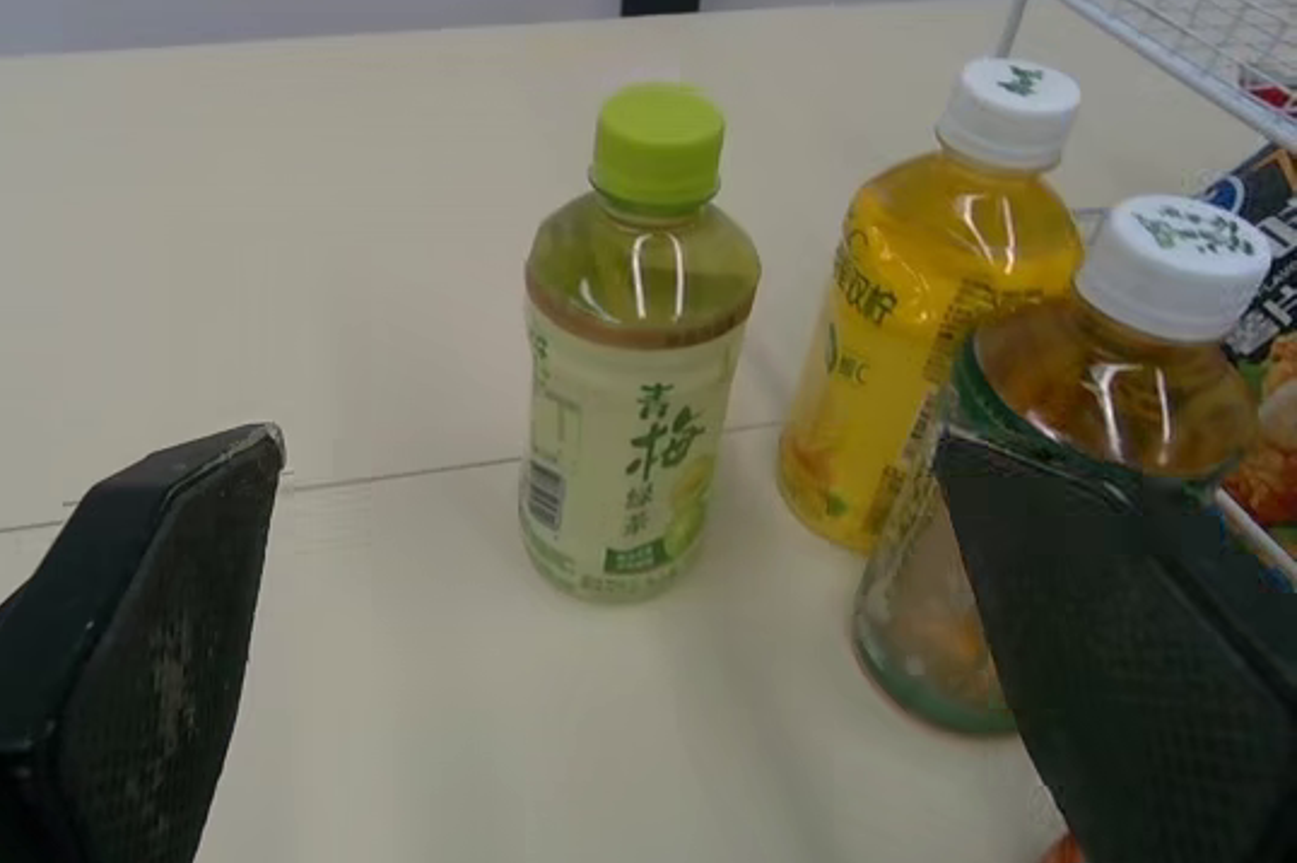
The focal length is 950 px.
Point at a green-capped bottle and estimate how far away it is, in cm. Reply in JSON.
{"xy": [642, 362], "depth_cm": 23.3}
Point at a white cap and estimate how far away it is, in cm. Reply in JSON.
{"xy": [1177, 268], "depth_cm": 18.0}
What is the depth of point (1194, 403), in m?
0.197
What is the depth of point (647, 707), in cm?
27.7
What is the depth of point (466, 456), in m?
0.350
